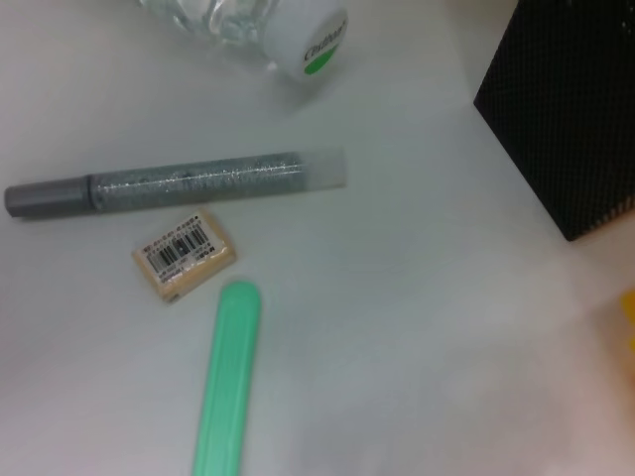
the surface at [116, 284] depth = 23.0 cm
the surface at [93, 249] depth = 23.4 cm
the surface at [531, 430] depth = 21.4 cm
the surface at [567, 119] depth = 20.0 cm
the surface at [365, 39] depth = 26.5 cm
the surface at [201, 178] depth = 23.2 cm
